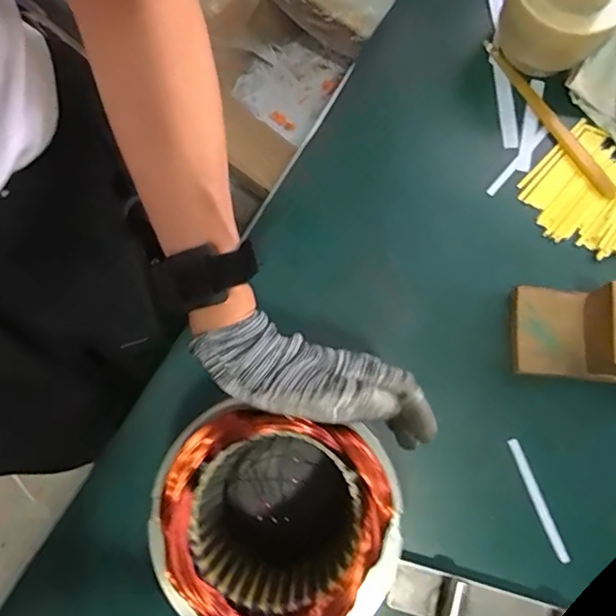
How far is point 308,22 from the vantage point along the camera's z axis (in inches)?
39.98

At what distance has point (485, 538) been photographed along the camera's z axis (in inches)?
18.27

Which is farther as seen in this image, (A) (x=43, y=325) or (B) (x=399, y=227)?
(B) (x=399, y=227)

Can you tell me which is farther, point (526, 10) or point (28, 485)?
point (28, 485)

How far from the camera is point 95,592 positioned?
0.452 meters

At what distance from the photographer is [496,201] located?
54.0cm

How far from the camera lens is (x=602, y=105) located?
21.55 inches

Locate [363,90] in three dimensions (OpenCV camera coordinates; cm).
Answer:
(6.0, -23.1, 56.1)

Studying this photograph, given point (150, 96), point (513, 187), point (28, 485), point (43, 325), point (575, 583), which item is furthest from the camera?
point (28, 485)

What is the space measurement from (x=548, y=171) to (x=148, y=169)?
0.412 metres

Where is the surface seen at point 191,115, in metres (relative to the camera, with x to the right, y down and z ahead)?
(-0.066, -0.110, 0.302)

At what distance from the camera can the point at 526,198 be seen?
53.4cm

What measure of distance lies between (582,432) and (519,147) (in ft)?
0.948

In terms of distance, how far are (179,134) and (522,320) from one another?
1.159 ft

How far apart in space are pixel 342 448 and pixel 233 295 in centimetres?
11.3

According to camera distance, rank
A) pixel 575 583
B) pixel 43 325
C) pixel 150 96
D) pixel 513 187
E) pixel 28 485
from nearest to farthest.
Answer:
pixel 150 96
pixel 43 325
pixel 575 583
pixel 513 187
pixel 28 485

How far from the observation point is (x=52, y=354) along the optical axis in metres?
0.402

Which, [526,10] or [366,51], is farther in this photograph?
[366,51]

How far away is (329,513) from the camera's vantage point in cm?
47.6

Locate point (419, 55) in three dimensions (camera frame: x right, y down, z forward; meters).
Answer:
(0.119, -0.270, 0.564)

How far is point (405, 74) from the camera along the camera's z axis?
564mm

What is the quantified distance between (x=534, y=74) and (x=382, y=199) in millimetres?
215

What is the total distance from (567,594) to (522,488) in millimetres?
91
